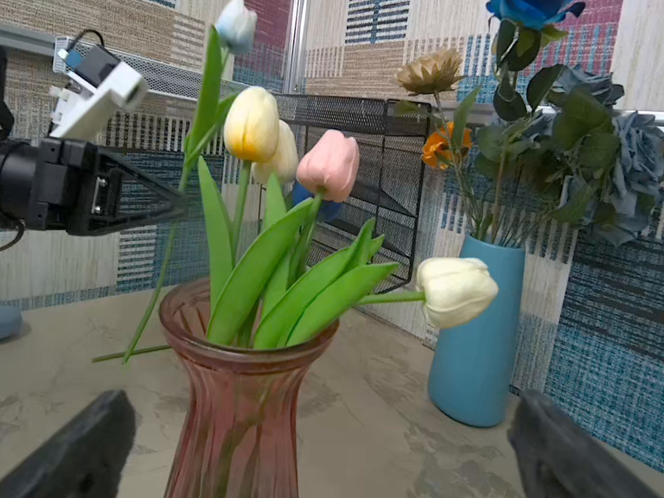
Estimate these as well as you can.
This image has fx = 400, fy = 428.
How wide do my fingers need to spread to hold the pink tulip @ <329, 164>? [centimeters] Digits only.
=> 3
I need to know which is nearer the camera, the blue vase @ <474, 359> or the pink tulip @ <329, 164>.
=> pink tulip
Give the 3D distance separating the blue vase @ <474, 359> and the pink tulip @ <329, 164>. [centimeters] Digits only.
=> 37
